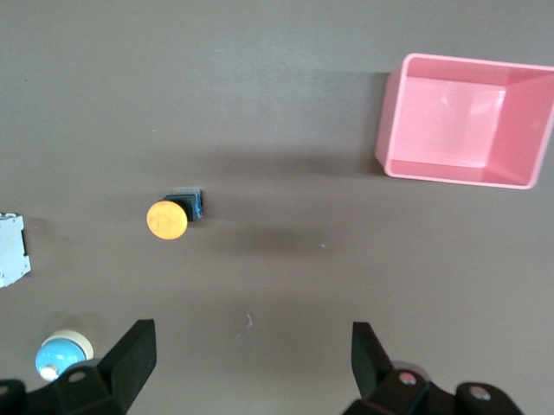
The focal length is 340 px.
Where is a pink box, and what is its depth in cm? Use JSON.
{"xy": [468, 121], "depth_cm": 36.8}
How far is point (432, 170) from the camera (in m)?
0.347
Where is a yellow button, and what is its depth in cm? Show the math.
Pixel: (166, 216)
Edge pixels: (146, 220), (187, 220)
Apparent size = 187 − 146 = 41 px
True size ≈ 3.9 cm
Depth = focal length × true size / apparent size = 340 × 3.9 / 41 = 32.3 cm
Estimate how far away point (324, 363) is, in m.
0.457
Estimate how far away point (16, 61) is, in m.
0.358
